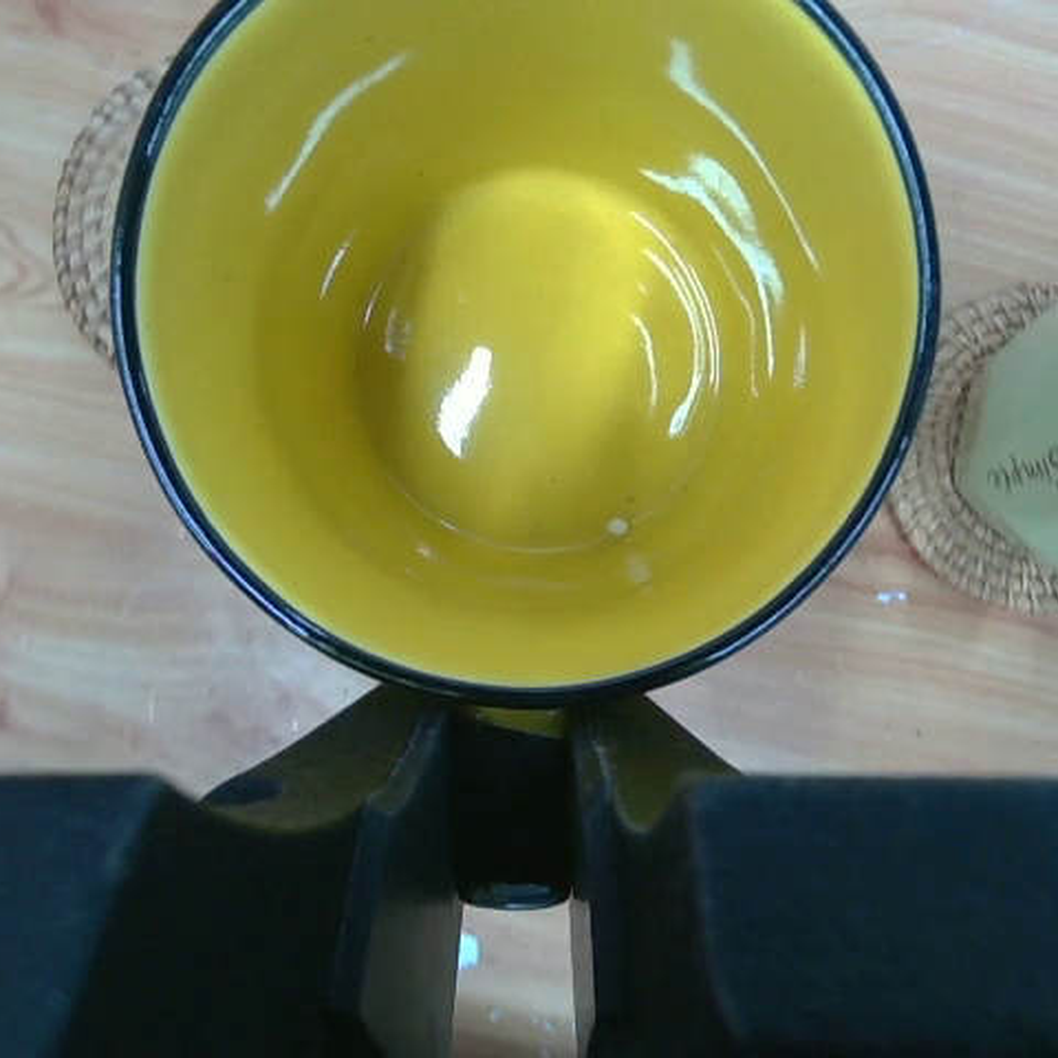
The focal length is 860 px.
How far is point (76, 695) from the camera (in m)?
0.238
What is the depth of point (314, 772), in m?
0.080
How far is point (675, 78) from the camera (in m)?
0.106
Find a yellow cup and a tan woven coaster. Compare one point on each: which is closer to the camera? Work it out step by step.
Yellow cup: at (527, 309), depth ≈ 13.1 cm
Tan woven coaster: at (91, 177), depth ≈ 24.5 cm
Compare the depths: 13.1 < 24.5
Answer: yellow cup
